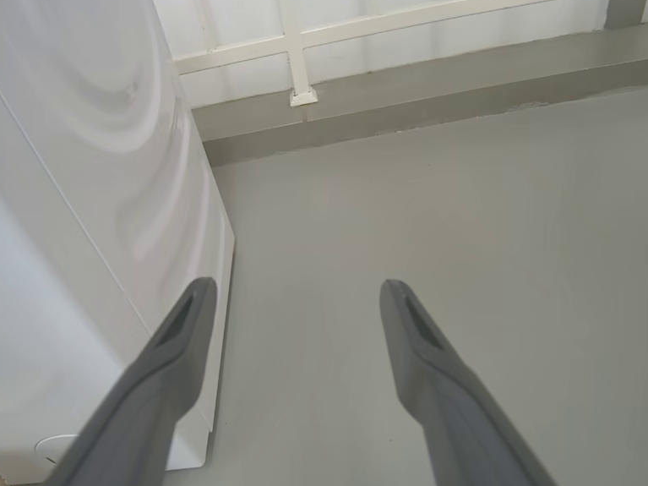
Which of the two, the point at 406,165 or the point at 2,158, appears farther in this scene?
the point at 406,165

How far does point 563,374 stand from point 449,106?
754 mm

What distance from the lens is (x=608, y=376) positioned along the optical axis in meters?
0.512

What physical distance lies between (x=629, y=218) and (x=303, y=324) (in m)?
0.567

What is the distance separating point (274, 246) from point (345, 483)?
460 millimetres

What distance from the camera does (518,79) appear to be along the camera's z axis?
3.489 feet

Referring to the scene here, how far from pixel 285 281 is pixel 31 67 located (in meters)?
0.512

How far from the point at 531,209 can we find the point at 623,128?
14.61 inches

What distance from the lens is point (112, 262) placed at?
332 mm

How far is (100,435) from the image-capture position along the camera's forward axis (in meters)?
0.060

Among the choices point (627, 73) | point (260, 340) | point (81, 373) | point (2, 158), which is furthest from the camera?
point (627, 73)

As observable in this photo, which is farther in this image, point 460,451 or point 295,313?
point 295,313

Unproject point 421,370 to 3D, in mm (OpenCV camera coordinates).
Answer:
(19, 25, 83)

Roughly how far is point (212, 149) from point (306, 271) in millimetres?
539

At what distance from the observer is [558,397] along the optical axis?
499mm

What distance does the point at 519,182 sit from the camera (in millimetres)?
858

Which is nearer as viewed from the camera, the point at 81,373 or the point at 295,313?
the point at 81,373

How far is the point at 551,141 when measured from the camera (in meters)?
0.959

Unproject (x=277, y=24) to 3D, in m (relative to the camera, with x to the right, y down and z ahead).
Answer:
(-0.123, -0.569, 1.085)

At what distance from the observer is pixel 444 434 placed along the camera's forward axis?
73mm

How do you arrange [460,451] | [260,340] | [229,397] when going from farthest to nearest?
[260,340], [229,397], [460,451]

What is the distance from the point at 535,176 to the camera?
33.95 inches

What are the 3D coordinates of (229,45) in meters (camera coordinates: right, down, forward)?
(-0.253, -0.527, 1.099)
